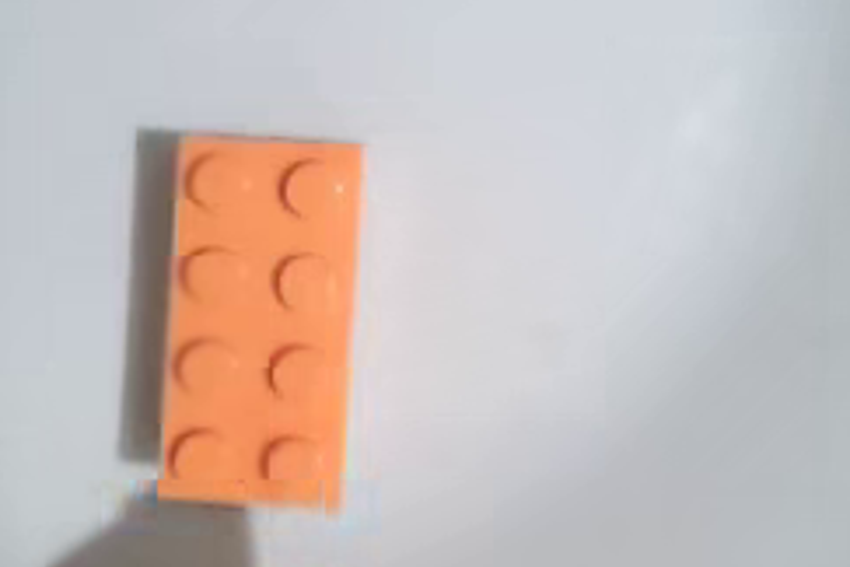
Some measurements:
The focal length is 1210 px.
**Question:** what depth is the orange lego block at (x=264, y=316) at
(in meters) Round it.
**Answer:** Depth: 0.12 m.

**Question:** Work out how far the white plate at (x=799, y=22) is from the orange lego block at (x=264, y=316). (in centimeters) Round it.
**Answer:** Close to 6 cm.

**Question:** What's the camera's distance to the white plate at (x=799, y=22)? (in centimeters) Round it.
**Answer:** About 13 cm.

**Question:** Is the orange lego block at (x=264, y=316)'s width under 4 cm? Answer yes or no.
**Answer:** Yes.

